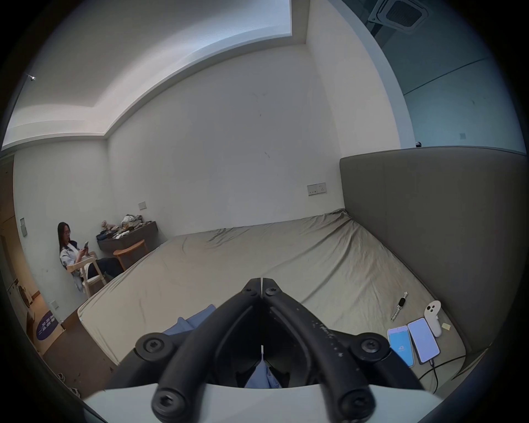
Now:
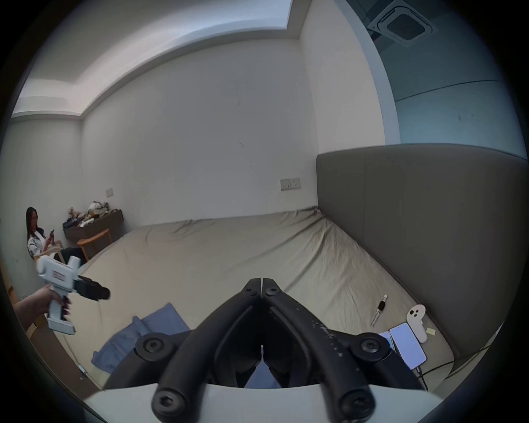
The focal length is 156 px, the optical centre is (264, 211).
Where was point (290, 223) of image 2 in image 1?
[319, 227]
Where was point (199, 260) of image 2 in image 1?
[235, 265]
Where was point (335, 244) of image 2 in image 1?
[361, 245]
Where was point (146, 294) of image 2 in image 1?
[188, 298]
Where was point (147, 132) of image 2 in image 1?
[175, 149]
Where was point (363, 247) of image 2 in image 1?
[388, 247]
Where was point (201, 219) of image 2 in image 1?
[234, 227]
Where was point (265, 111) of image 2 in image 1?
[286, 121]
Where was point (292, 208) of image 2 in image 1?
[320, 212]
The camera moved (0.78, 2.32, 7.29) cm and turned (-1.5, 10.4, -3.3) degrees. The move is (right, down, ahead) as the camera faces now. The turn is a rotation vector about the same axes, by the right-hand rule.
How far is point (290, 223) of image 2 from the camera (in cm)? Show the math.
In image 1: (319, 227)
Lens distortion: small
With the camera's turn undone = (319, 227) rotated by (1.5, -10.4, 3.3) degrees = (288, 224)
Disparity in x = 288 - 290 = -2 px, too small to triangulate
Estimated depth ≈ 112.9 cm
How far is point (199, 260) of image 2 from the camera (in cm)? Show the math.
In image 1: (235, 265)
Lens distortion: too large to triangulate
Estimated depth ≈ 76.9 cm
